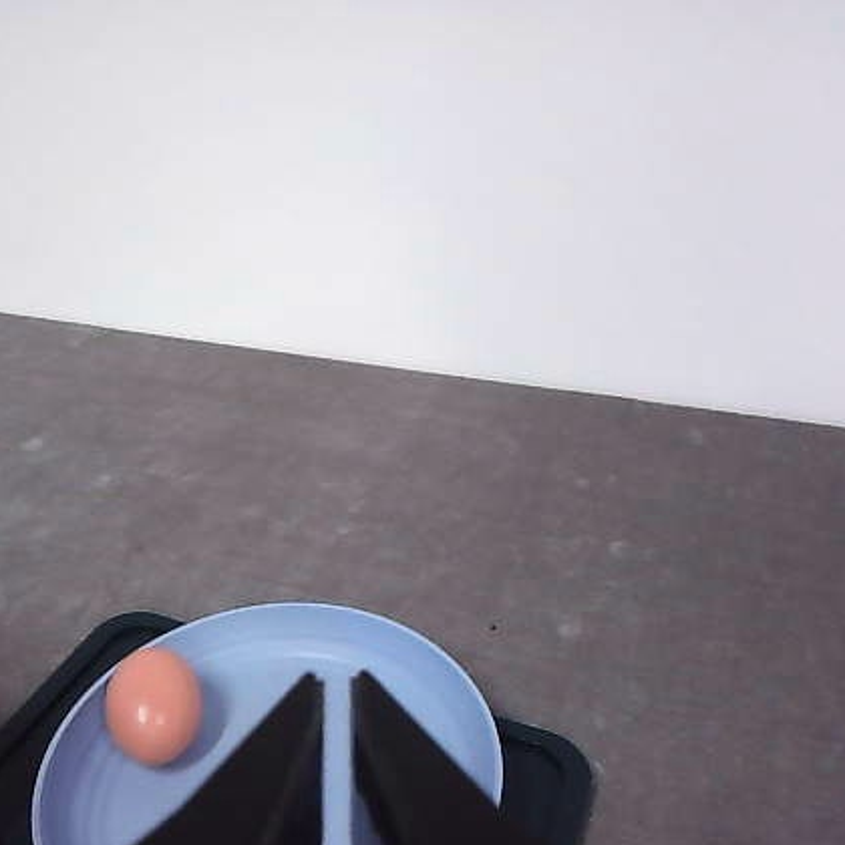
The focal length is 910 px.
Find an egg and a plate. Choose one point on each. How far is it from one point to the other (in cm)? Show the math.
Egg: pixel (151, 705), depth ≈ 40.9 cm
Plate: pixel (437, 705), depth ≈ 43.0 cm
Gap across the image ≈ 13.1 cm
Depth gap = 43.0 − 40.9 = 2.1 cm
Distance = √(gap across the image² + depth gap²) = √(13.1² + 2.1²) = 13.3 cm
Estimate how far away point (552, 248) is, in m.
0.689
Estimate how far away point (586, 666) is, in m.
0.481
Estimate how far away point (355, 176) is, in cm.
71.2
